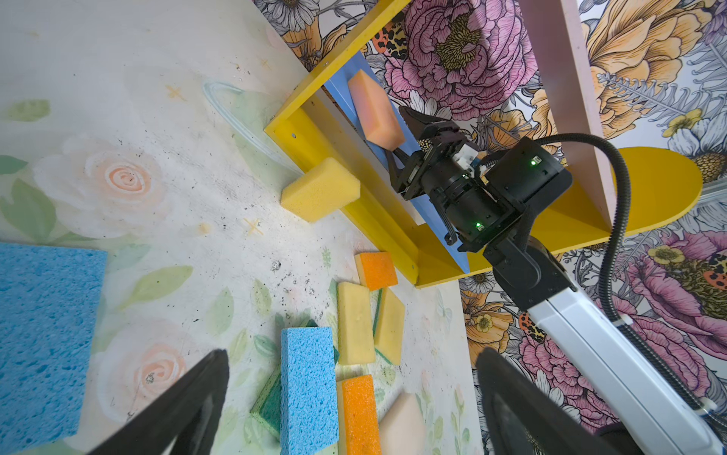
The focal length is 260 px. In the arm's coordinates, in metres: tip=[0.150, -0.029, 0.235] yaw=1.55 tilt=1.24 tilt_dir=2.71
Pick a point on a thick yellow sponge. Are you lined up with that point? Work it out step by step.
Thick yellow sponge: pixel (320, 189)
Where the gripper would land if it went straight down: (144, 388)
Error right in the picture ≈ 0.107 m
Error up in the picture ≈ 0.228 m
Picture right, in the arm's axes = (cos(yaw), sin(yaw)) = (cos(1.55), sin(1.55)) = (0.021, 1.000)
Picture up, in the arm's axes = (-sin(yaw), cos(yaw)) = (-1.000, 0.021)
Move = error right · picture right + error up · picture up = 0.107 · (0.021, 1.000) + 0.228 · (-1.000, 0.021) = (-0.226, 0.112) m
Target = tip + move = (0.150, -0.029) + (-0.226, 0.112) = (-0.076, 0.083) m
Length of the move = √((-0.226)² + 0.112²) = 0.252 m
Lined up (within 0.02 m)? 0.252 ≥ 0.02, so no
